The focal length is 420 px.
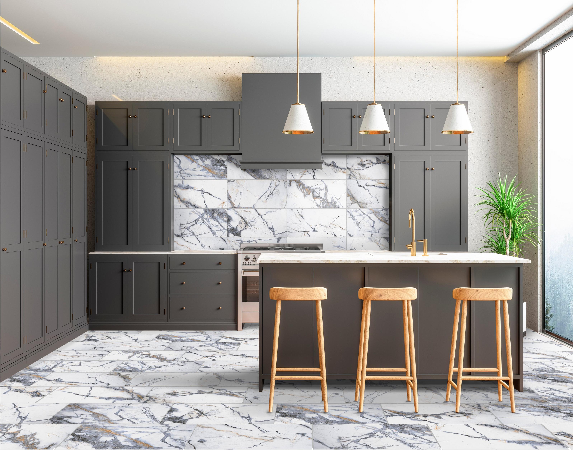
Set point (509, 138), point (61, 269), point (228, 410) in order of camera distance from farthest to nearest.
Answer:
point (509, 138) → point (61, 269) → point (228, 410)

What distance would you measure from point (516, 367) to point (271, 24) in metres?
3.90

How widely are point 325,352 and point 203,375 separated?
3.51 feet

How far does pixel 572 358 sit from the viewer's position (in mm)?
3885

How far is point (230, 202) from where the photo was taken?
539cm

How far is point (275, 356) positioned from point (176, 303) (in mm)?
2466

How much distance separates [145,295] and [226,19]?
3.19 metres

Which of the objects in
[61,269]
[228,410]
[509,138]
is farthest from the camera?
[509,138]

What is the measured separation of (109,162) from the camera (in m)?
4.96

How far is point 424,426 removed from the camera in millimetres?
2572

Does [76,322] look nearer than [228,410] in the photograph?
No

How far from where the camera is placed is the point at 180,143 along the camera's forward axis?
16.4 ft

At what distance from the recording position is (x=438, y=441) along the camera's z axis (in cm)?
239

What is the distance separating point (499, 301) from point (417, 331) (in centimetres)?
62

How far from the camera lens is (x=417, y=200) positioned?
504cm

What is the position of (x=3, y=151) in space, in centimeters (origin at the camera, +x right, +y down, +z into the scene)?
(-227, -59, 333)

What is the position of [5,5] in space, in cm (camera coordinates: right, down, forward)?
(-269, -210, 397)

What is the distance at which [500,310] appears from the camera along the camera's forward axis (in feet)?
10.4

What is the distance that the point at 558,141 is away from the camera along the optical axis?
4590 mm

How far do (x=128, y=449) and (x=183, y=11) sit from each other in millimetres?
3800

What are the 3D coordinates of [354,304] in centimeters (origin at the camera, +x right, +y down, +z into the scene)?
(51, 60, 315)

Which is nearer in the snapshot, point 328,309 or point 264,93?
point 328,309

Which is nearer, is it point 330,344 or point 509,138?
point 330,344
